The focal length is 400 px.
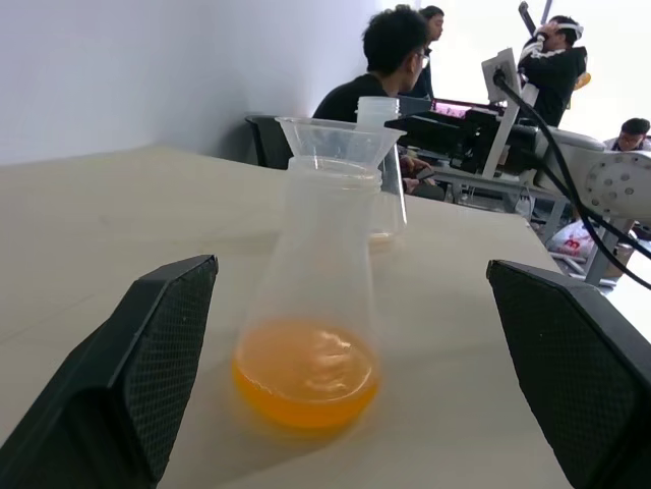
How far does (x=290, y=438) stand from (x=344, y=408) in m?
0.03

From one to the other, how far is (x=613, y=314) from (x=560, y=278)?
0.044ft

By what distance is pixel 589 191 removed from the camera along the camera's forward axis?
0.34m

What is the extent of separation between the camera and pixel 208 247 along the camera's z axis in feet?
1.35

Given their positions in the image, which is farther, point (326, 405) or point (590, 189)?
point (590, 189)

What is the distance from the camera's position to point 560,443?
71 mm

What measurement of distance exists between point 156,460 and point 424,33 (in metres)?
1.21

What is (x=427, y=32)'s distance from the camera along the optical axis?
1.08 m

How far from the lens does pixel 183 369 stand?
0.08m

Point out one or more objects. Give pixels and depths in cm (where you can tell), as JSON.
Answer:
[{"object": "orange liquid", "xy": [305, 371], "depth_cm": 23.0}, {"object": "funnel", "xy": [337, 141]}]

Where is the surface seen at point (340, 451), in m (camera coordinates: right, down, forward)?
(0.007, 0.101, 0.194)

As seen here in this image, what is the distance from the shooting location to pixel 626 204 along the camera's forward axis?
317 millimetres

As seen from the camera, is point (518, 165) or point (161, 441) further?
point (518, 165)

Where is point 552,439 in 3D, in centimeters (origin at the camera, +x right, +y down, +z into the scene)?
(4.2, 3.6, 7.3)

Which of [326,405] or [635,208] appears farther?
[635,208]

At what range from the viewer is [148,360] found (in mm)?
63

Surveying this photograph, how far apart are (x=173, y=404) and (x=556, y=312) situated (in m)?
0.07

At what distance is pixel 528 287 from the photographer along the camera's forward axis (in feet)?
0.27
